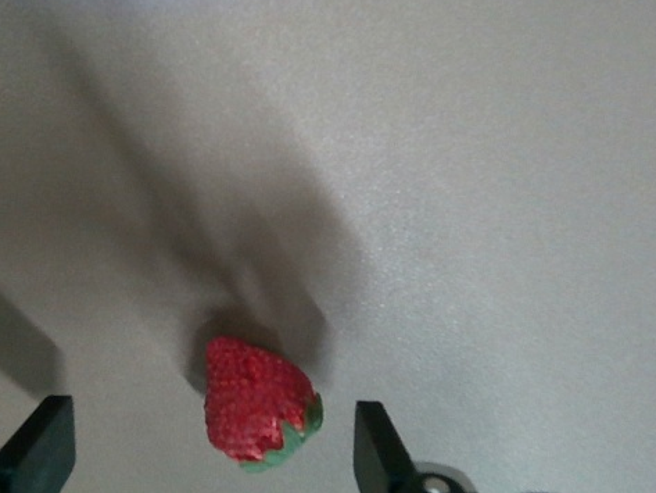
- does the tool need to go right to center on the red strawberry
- Yes
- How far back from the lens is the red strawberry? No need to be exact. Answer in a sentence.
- The distance from the camera to the red strawberry is 139 millimetres.
